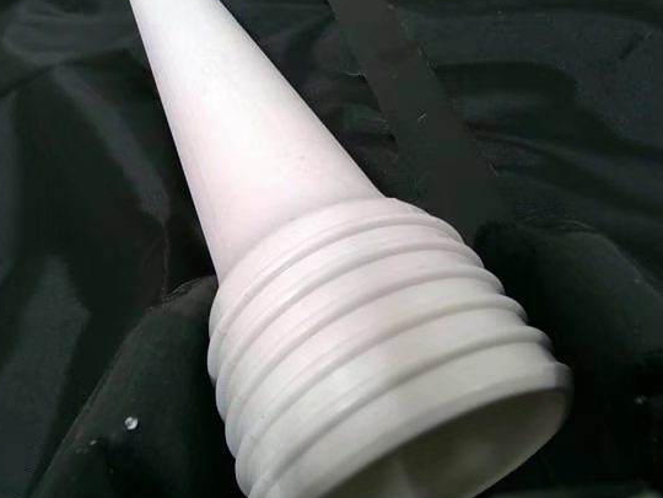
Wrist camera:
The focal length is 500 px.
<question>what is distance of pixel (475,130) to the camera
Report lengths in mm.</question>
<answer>Approx. 129 millimetres</answer>
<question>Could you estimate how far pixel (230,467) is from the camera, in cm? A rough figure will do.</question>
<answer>Approx. 7 centimetres</answer>
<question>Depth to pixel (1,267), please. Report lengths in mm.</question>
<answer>Approx. 145 millimetres</answer>
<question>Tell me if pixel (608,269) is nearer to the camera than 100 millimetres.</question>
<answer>Yep</answer>
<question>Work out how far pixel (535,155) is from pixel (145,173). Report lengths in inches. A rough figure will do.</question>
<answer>Approx. 4 inches</answer>
